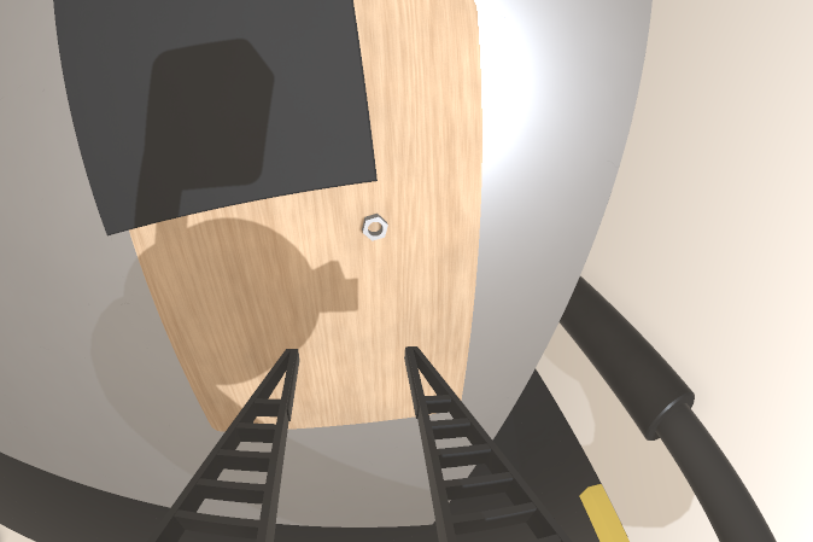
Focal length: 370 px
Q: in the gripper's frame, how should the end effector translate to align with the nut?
1.7 cm to the right and 0.5 cm up
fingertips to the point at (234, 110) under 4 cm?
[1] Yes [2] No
[2]
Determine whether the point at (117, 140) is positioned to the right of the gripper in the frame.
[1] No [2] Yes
[1]
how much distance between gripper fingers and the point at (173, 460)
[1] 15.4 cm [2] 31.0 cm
[2]
